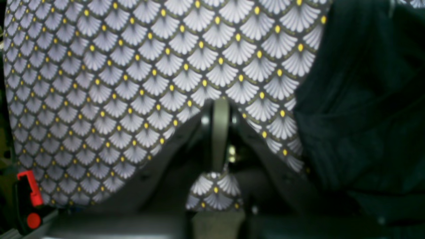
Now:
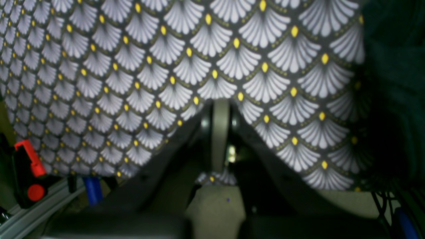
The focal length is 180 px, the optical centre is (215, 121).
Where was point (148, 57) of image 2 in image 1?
[158, 105]
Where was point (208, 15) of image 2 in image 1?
[204, 80]
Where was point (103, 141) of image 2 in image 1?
[108, 172]
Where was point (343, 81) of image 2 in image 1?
[297, 127]
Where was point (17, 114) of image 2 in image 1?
[25, 146]
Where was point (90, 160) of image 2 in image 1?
[92, 190]
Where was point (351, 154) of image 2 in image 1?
[309, 181]
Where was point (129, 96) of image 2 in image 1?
[138, 133]
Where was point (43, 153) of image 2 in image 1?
[44, 184]
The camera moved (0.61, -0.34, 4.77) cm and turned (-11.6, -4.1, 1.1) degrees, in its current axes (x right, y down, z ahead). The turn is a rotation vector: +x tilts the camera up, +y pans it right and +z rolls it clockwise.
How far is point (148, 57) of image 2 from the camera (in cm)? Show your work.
Same point in image 1: (158, 105)
Lens distortion: small
Corrected for the turn = (158, 105) rotated by (11.6, 4.1, -1.1) degrees = (169, 69)
Disparity in x = 169 - 148 = 21 px
Pixels from centre = 169 - 215 = -46 px
Depth = (focal length × move right - pixels from centre × move ahead) / disparity = (180 × 0.61 - (-46) × 4.77) / 21 = (109.8 - (-219.42)) / 21 = 329.22 / 21 = 15.7 cm
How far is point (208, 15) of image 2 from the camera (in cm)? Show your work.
Same point in image 1: (204, 80)
Lens distortion: small
Corrected for the turn = (204, 80) rotated by (11.6, 4.1, -1.1) degrees = (215, 39)
Disparity in y = 39 - 15 = 24 px
Pixels from centre = 39 - 121 = -82 px
Depth = (focal length × move down - pixels from centre × move ahead) / disparity = (180 × (-0.34) - (-82) × 4.77) / 24 = (-61.2 - (-391.14)) / 24 = 329.94 / 24 = 13.7 cm
